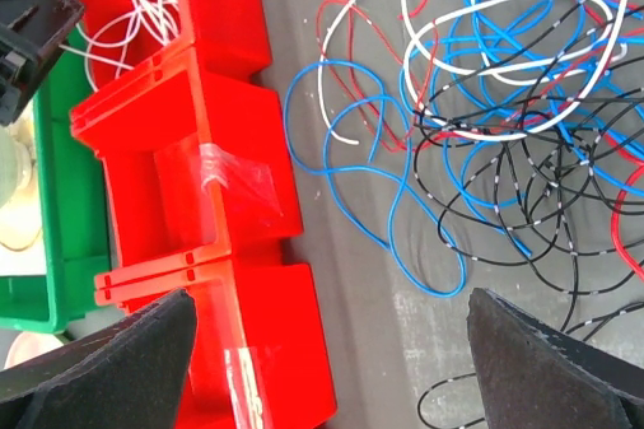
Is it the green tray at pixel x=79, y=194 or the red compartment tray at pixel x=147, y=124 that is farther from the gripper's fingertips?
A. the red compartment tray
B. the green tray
B. the green tray

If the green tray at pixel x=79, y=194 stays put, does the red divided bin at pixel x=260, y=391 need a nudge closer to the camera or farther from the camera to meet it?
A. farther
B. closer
A. farther

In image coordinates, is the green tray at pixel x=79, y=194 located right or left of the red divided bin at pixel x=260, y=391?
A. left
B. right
A. left

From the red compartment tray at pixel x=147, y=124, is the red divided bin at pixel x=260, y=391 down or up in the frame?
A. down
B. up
A. down

